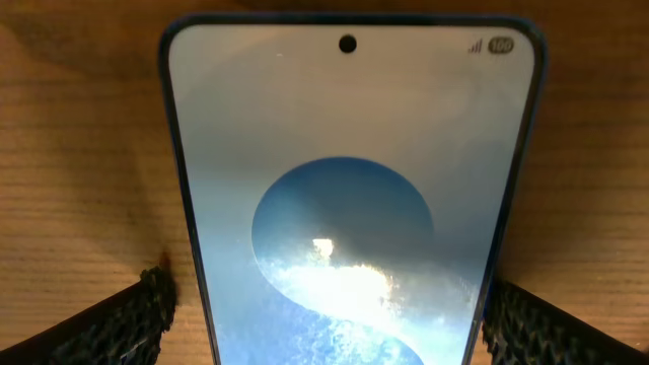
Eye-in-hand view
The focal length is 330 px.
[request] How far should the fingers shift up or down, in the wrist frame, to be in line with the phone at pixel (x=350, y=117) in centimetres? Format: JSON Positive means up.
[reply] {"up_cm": 5.4}
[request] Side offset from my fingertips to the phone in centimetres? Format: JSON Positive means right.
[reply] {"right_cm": 0.6}
